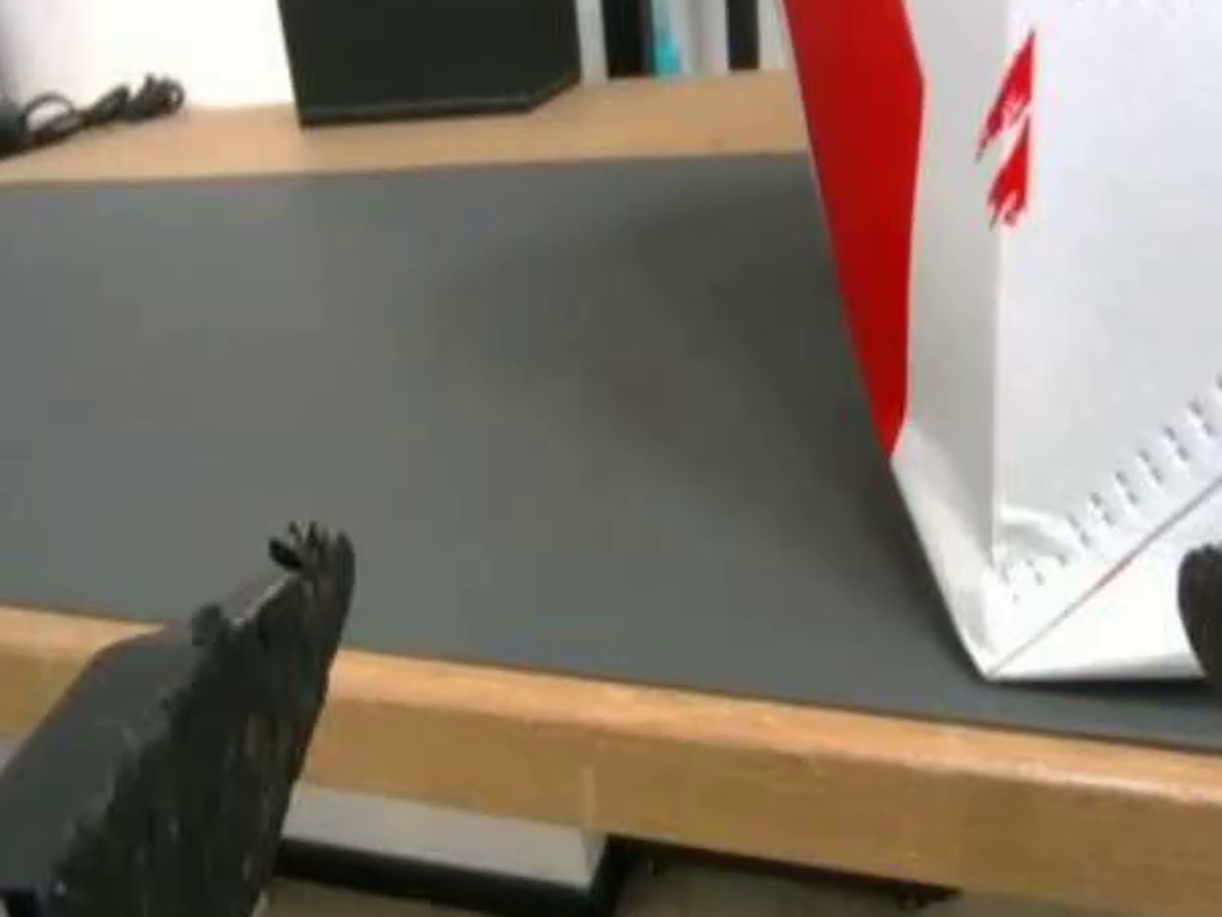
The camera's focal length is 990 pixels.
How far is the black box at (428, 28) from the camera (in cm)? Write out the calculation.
Physical size ~ 22.5 cm
Edge pixels: (287, 45), (574, 11)
Size in pixels = sqrt((574 - 287)**2 + (45 - 11)**2) = 289 px
Distance from the camera = focal length * physical size / size in pixels = 990 * 22.5 / 289 = 77.1 cm
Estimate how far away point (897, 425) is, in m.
0.237
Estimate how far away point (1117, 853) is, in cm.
20.7
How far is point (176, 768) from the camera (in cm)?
8.8
